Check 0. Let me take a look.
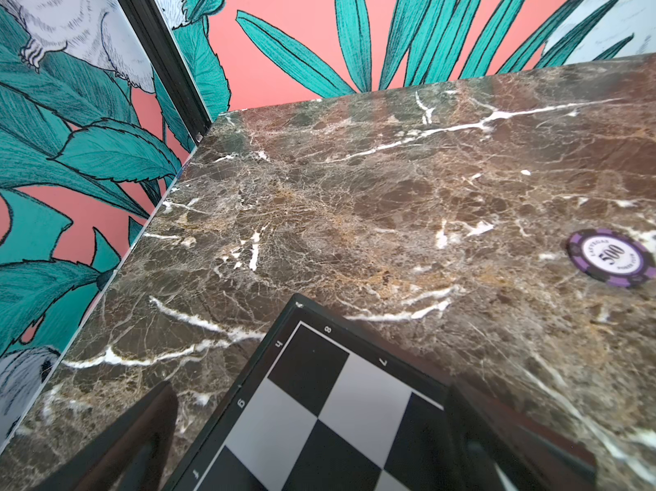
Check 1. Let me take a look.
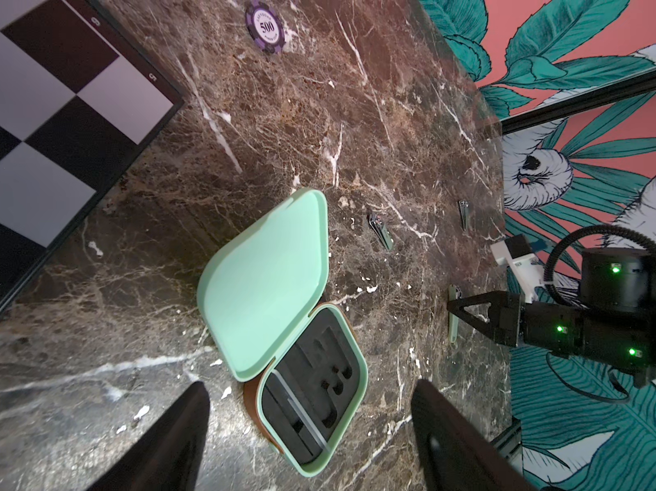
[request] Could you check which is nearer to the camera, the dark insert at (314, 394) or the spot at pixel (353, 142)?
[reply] dark insert at (314, 394)
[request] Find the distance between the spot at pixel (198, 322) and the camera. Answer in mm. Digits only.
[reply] 186
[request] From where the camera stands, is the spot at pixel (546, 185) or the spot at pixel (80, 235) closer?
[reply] spot at pixel (80, 235)
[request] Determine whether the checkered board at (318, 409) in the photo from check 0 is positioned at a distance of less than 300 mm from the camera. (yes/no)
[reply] yes
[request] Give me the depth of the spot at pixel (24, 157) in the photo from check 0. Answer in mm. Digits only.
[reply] 226
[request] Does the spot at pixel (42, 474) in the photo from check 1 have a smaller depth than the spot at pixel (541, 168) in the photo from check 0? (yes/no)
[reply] yes
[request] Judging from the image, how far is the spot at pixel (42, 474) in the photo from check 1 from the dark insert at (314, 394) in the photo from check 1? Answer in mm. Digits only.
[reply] 172
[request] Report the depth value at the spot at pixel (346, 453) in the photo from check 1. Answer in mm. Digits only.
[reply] 284
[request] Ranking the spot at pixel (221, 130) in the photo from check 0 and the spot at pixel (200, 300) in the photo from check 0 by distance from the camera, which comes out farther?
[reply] spot at pixel (221, 130) in the photo from check 0
